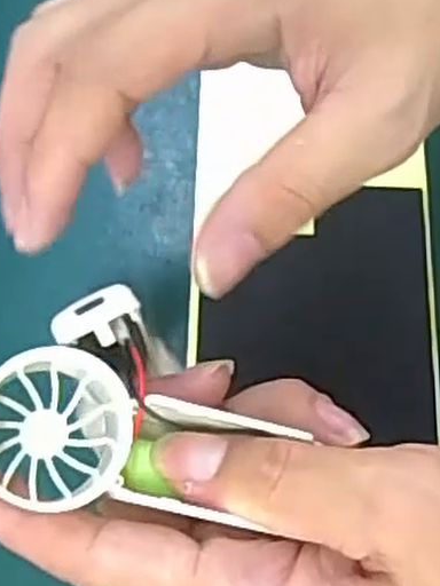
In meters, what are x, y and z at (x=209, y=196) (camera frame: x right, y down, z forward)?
(-0.004, -0.036, 0.315)

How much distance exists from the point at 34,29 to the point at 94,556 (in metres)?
0.138

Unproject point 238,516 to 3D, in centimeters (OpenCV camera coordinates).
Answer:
(0.5, 5.6, 22.5)

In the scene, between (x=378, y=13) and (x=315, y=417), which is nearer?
(x=378, y=13)

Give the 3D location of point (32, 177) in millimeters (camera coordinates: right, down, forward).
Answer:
(-45, -28, 208)

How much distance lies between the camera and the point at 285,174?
0.214 meters

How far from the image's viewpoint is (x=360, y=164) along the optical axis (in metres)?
0.216

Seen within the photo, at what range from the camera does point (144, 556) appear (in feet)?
0.732

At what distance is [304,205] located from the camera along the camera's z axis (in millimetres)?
216

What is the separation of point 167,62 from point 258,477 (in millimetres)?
105

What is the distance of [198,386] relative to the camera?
0.819 feet

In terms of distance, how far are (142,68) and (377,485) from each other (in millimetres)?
114

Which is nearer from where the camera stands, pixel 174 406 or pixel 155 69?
pixel 155 69

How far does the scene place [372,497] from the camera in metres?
0.208

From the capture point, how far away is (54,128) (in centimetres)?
20.3

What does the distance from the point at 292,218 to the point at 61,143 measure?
6.0 cm

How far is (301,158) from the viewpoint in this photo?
21.4 cm

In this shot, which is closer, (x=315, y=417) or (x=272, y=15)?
(x=272, y=15)

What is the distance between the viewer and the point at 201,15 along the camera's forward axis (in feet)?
0.658

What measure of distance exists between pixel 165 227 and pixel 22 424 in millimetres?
167

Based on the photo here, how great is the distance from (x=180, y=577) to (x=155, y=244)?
0.657 ft
